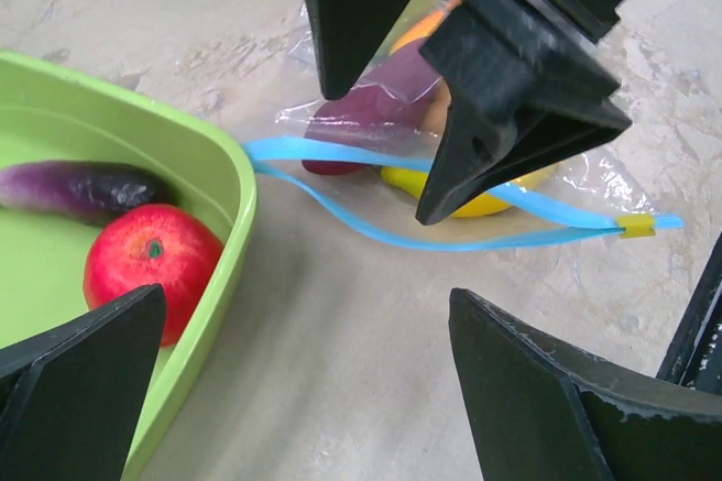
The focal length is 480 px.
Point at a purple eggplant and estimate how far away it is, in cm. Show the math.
Pixel: (84, 189)
Endpoints: (64, 216), (67, 161)
Apparent size = √((67 - 64)² + (216 - 161)²) = 55 px
True size ≈ 3.6 cm
Depth = focal length × true size / apparent size = 480 × 3.6 / 55 = 31.4 cm
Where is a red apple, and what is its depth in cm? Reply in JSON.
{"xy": [155, 247], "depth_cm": 23.7}
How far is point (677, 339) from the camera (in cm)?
27.2
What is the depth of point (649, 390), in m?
0.073
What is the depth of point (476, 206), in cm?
30.2
